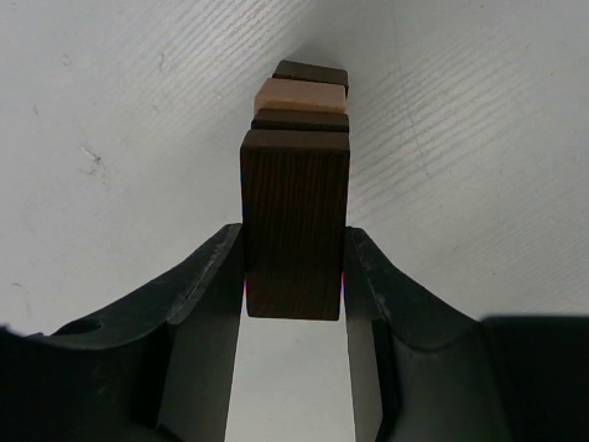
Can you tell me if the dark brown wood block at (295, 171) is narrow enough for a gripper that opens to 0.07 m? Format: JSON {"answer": true}
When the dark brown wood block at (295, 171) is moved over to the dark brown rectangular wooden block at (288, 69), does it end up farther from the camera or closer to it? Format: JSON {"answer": "farther"}
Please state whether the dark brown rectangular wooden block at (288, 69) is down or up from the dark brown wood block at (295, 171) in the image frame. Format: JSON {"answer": "up"}
